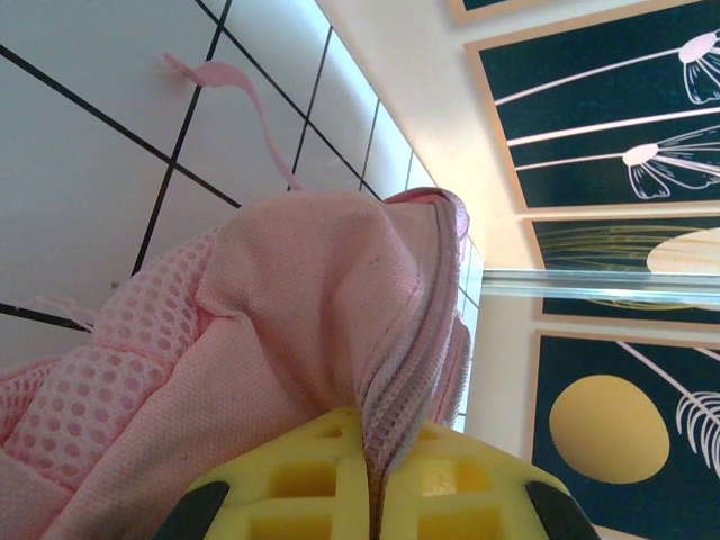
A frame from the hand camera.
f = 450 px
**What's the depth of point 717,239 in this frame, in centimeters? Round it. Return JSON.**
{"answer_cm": 63}

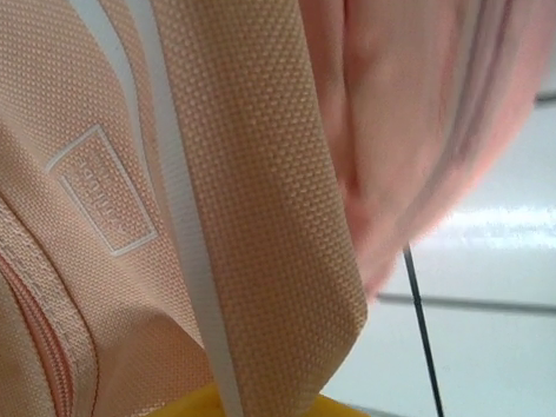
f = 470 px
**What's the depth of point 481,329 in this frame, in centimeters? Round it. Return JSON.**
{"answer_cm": 25}

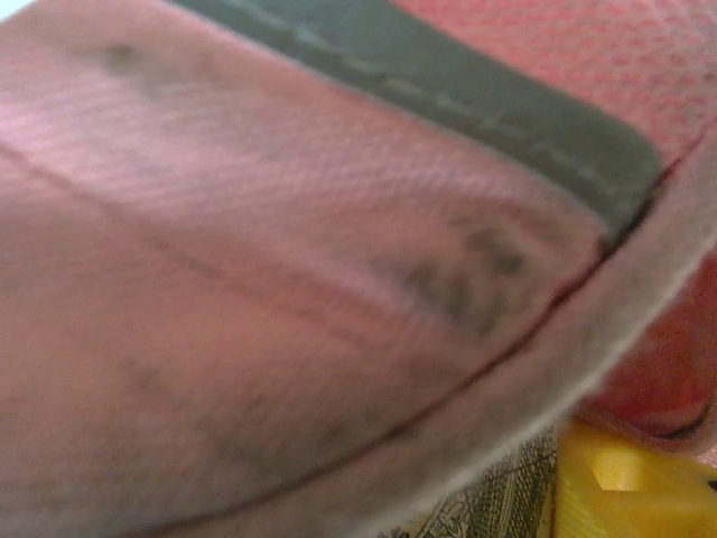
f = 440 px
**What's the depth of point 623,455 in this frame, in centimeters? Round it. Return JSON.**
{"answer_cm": 7}

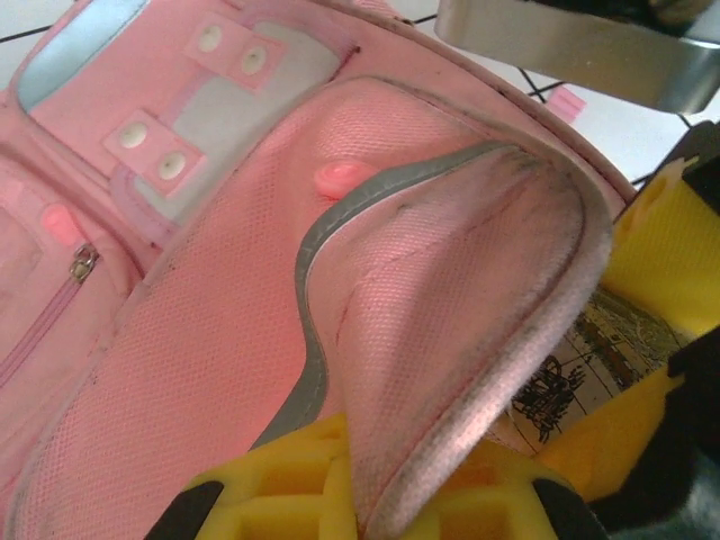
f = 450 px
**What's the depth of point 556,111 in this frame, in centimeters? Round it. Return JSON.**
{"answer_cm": 35}

